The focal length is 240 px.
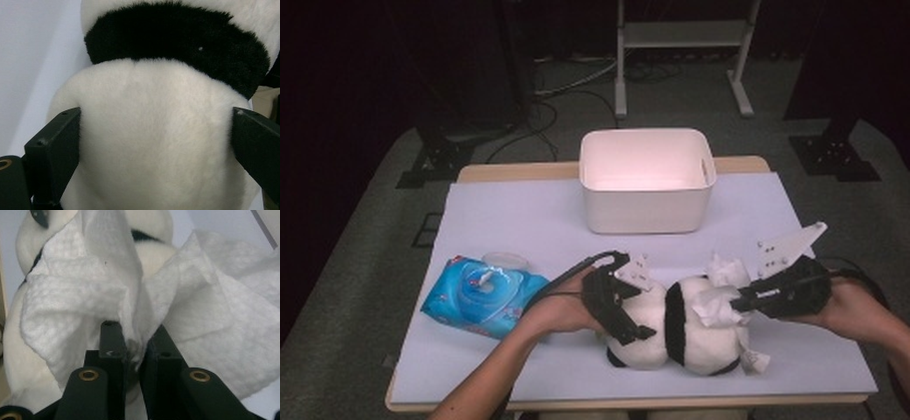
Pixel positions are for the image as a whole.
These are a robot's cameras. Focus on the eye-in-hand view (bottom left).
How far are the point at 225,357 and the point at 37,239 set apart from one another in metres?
0.147

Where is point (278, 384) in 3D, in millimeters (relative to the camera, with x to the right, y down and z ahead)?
(134, 69, 253)

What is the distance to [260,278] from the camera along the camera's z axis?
0.126 m

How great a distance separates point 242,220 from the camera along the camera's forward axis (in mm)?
334

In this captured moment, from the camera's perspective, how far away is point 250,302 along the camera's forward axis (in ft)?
0.381

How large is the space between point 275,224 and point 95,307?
29.5 centimetres

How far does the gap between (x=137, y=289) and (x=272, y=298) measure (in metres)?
0.070

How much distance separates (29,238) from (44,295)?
100mm

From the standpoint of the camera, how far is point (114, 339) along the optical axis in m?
0.086

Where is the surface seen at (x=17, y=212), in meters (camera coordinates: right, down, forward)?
(-0.159, -0.134, 0.292)

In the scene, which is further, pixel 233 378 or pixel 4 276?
pixel 4 276

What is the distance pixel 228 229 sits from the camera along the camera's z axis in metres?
0.325

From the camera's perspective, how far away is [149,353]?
0.086m

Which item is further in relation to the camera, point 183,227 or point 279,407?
point 183,227

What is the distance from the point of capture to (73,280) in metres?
0.102

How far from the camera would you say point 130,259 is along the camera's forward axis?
3.88 inches

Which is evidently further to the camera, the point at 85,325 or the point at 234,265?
the point at 234,265
